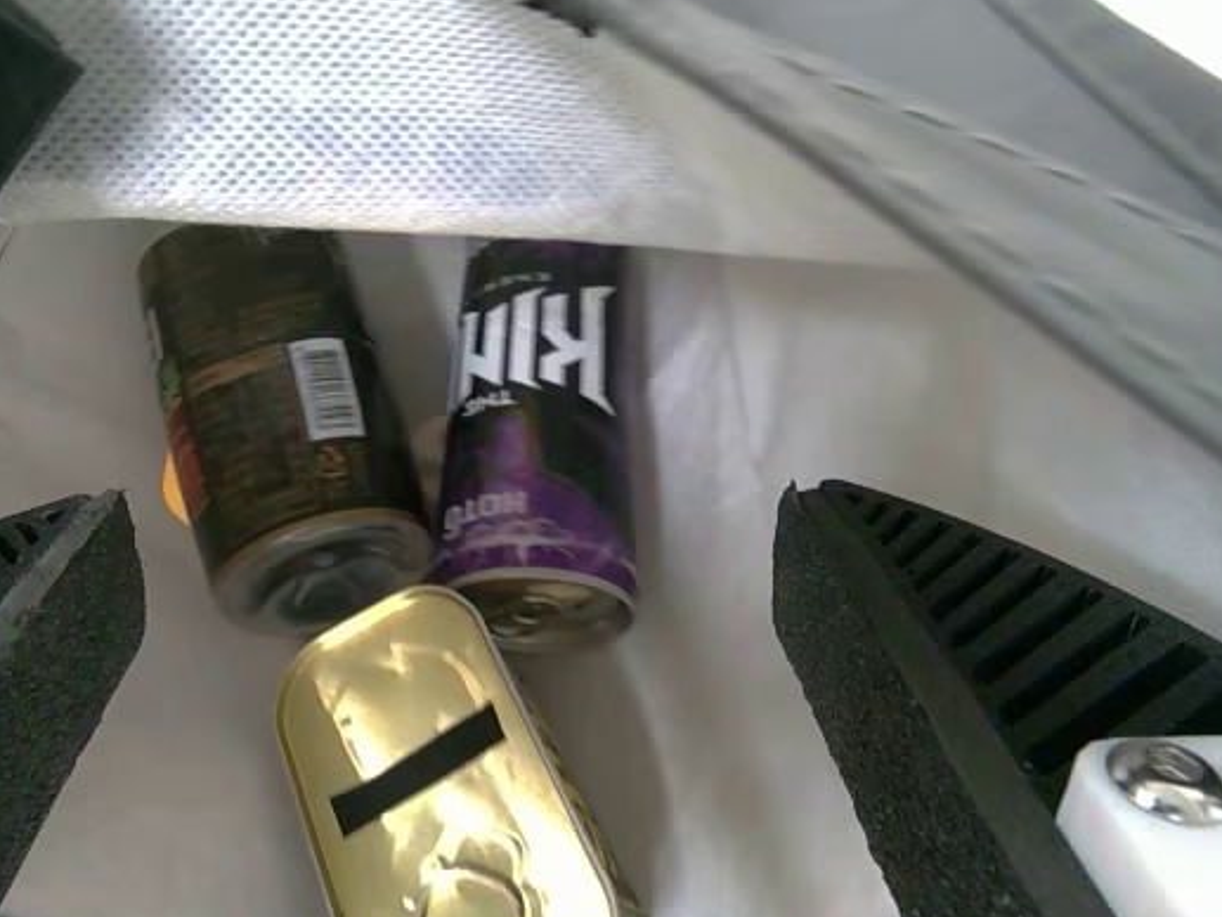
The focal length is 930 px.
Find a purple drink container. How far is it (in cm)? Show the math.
Pixel: (535, 431)
Edges: (445, 446), (622, 446)
Size in the image = 622 − 445 = 177 px
True size ≈ 4.8 cm
Distance from the camera = focal length × true size / size in the image = 930 × 4.8 / 177 = 25.2 cm
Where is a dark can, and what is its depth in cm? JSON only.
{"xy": [268, 419], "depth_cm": 24.2}
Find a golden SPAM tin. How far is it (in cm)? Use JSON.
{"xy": [393, 714], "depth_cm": 22.0}
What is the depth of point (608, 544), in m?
0.23
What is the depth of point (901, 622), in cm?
8.5
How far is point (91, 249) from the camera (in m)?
0.33
